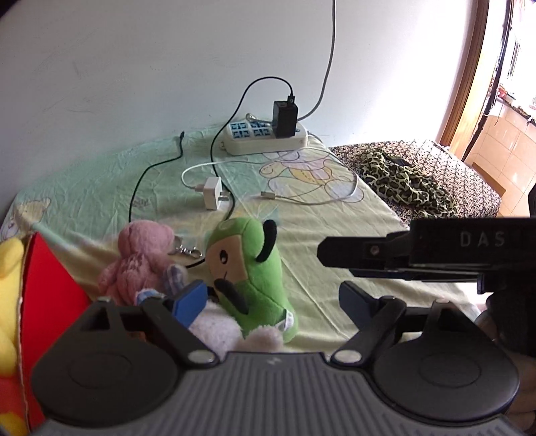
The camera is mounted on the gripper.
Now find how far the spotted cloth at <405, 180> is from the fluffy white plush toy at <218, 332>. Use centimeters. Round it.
Just about 61 centimeters.

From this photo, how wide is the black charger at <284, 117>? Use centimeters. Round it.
4 centimeters, roughly.

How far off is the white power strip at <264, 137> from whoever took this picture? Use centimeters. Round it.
I'd estimate 45 centimeters.

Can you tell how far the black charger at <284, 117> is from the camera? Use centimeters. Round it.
42 centimeters from the camera.

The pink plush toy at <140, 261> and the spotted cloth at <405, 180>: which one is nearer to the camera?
The pink plush toy, it seems.

